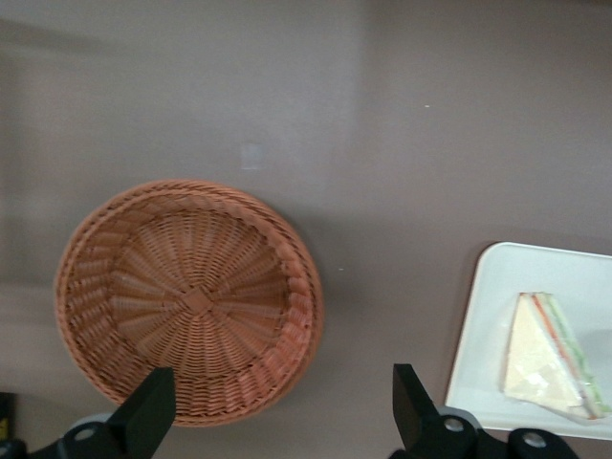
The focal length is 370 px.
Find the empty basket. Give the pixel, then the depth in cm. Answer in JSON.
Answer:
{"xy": [186, 301], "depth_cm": 45.9}

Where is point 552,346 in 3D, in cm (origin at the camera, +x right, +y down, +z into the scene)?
(28.9, 13.3, 43.8)

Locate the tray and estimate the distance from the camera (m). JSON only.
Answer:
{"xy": [478, 363], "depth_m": 0.505}

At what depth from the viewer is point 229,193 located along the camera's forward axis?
392mm

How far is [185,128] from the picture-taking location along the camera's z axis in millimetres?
433

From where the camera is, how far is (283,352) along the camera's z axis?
0.453 m

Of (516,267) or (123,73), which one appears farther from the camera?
(516,267)

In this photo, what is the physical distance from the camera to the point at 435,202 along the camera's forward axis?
1.522 ft

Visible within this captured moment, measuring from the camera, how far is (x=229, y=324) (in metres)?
0.467

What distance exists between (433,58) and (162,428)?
0.453 m

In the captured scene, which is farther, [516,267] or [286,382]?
[516,267]

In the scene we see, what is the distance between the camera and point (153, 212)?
0.425 metres

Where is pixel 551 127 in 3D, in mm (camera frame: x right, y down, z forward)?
(298, -132, 454)

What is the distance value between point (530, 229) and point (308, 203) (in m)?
0.289

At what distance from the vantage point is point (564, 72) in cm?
44.2

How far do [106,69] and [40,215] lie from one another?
19.1 centimetres

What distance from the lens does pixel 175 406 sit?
0.149 metres

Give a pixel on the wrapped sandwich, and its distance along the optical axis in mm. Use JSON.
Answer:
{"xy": [554, 357], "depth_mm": 434}

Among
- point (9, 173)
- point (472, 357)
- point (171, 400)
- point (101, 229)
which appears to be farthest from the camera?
point (472, 357)

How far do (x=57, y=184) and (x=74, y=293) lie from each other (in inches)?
5.22
